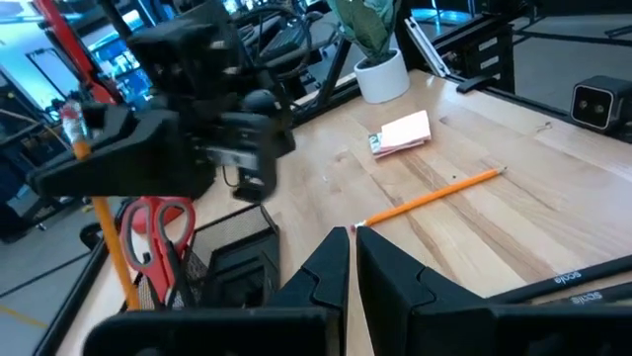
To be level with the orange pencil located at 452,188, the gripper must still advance 24.4 cm.
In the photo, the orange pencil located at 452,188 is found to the right of the gripper.
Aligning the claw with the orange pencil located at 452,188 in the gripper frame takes 14.2 cm to the right and 7.6 cm down.
